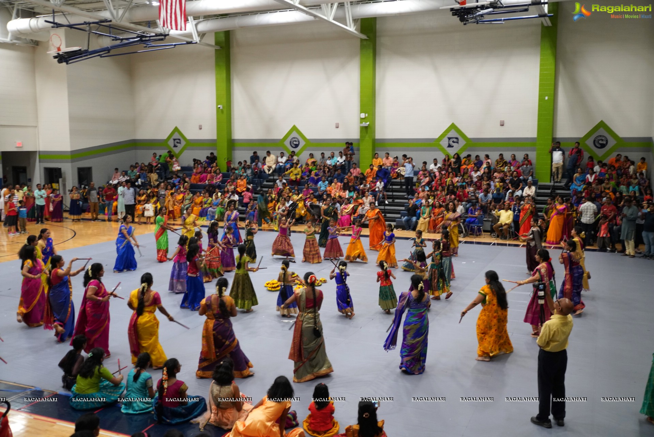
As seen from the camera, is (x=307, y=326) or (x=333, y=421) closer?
(x=333, y=421)

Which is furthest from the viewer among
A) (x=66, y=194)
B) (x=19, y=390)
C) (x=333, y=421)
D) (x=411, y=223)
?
(x=66, y=194)

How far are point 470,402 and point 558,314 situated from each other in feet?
4.78

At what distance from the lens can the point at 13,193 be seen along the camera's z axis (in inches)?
722

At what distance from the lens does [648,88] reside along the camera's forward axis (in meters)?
18.1

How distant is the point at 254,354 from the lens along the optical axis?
730 centimetres

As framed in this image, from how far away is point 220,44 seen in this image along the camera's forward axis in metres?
24.3

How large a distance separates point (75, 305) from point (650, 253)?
13.5m

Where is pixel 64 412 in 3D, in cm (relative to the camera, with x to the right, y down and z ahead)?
(-285, 211, 575)

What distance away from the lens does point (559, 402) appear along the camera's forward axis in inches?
211

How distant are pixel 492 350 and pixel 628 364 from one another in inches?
67.6

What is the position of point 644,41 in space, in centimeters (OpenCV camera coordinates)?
(1075, -599, 1794)

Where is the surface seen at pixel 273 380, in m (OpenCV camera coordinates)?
(-0.66, 1.99, 6.54)

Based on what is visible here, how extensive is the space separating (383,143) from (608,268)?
11.6 metres

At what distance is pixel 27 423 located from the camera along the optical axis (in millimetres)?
5535

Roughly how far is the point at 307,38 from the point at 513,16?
854 cm

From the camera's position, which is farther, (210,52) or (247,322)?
(210,52)

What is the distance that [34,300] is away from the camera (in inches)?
333

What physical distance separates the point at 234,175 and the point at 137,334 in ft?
54.2

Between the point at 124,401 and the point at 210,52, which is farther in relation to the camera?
the point at 210,52

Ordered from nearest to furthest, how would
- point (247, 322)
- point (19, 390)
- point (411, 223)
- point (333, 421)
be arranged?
point (333, 421)
point (19, 390)
point (247, 322)
point (411, 223)

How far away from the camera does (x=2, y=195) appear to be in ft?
65.9

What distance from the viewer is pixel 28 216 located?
2123 centimetres
